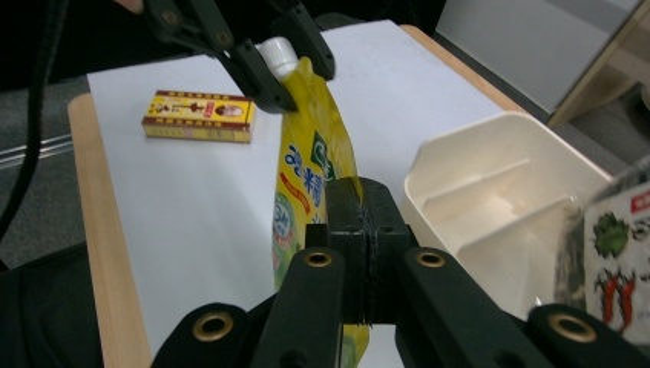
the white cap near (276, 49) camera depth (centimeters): 17
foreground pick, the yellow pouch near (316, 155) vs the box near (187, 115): yellow pouch
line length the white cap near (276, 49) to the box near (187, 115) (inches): 10
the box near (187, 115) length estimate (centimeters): 12
